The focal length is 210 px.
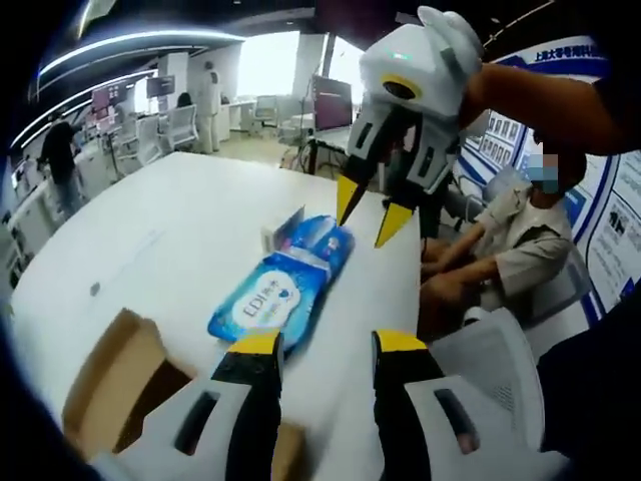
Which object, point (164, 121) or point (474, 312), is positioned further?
point (164, 121)

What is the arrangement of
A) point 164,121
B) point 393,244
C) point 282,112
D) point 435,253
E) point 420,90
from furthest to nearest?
point 282,112
point 164,121
point 435,253
point 393,244
point 420,90

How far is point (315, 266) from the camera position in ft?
1.122

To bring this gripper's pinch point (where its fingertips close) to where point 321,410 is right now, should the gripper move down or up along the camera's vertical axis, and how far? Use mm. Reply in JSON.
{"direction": "down", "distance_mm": 164}

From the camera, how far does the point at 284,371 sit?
23.7 cm

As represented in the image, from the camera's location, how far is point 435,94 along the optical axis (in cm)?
9.4

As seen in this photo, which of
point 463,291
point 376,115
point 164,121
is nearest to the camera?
point 376,115

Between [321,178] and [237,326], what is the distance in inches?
22.22

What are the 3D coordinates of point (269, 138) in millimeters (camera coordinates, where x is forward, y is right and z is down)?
(3767, -1166, -1994)

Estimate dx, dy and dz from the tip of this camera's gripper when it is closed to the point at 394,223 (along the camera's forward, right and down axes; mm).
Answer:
(52, 59, -63)

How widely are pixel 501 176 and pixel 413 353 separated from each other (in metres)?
2.032

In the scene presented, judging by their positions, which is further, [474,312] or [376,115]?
[474,312]

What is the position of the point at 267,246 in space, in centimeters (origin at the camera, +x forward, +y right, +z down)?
(37.7, -11.1, 1.3)

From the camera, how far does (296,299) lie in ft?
0.948

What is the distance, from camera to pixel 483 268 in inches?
21.82

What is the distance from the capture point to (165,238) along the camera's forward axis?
38.0 cm

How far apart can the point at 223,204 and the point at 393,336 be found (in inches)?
20.99

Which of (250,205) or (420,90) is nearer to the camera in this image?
(420,90)

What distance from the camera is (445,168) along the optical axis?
0.483 ft

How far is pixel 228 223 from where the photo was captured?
0.452m

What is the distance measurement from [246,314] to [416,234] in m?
0.445

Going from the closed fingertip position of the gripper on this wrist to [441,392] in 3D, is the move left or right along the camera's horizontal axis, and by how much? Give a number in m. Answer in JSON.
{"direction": "right", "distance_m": 0.040}

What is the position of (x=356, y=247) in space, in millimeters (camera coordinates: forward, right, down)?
(453, 59, 17)

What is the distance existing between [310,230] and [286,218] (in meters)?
0.053

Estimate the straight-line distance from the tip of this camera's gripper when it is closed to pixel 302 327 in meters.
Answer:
0.154

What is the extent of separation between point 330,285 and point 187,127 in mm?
3064

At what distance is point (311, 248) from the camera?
0.353 m
